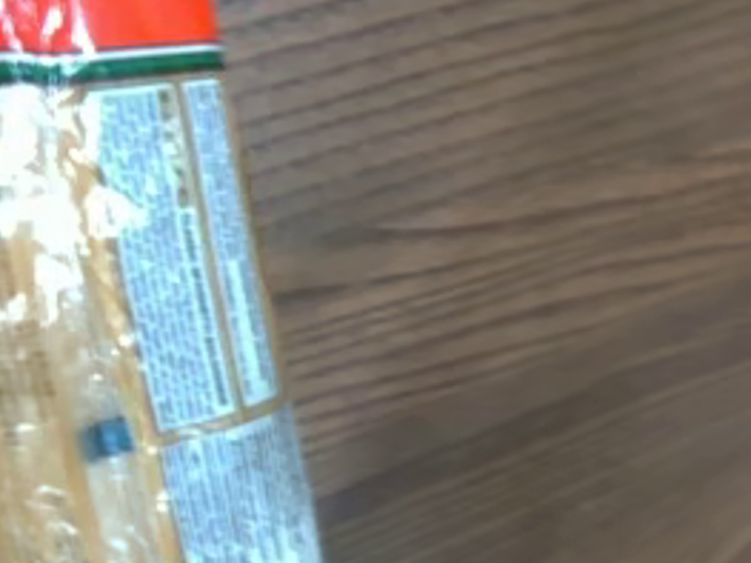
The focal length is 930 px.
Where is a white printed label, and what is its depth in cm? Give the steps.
Location: (235, 255)
Edge pixels: (202, 81), (261, 402)
Apparent size = √((261 - 202)² + (402 - 81)²) = 326 px
Real size ≈ 7.2 cm
Depth = focal length · real size / apparent size = 930 · 7.2 / 326 = 20.5 cm
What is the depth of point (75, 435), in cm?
19.6
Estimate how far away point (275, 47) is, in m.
0.24
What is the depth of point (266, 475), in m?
0.23
